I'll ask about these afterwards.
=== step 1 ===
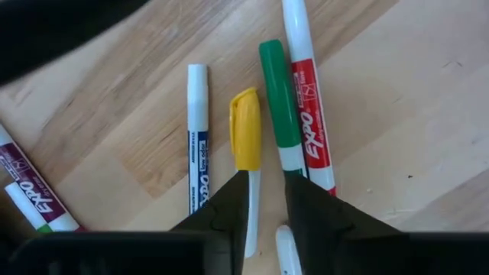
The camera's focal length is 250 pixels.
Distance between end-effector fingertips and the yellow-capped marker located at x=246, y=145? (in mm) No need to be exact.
20 mm in a straight line.
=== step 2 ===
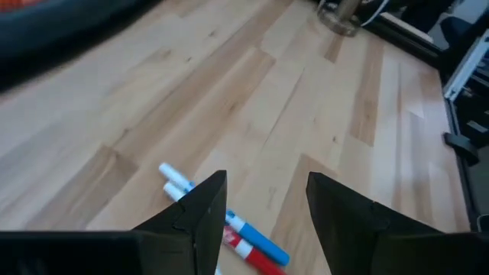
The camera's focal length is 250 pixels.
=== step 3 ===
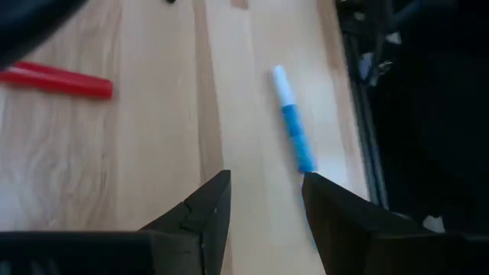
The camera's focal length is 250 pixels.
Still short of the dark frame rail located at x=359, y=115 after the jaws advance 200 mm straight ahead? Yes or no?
No.
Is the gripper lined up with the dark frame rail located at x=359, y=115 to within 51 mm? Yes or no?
No.
